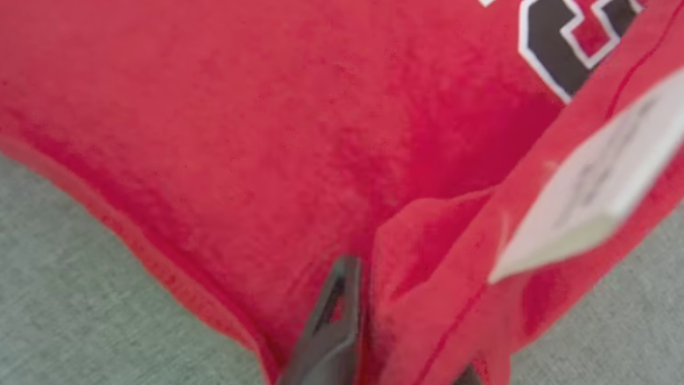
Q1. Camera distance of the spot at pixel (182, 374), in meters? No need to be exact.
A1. 0.10

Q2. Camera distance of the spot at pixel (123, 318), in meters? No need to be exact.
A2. 0.10

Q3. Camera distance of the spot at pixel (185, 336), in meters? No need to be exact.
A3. 0.10

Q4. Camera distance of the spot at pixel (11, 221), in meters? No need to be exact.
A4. 0.10

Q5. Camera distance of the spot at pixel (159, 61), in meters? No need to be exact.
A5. 0.12

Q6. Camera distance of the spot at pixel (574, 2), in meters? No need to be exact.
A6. 0.14

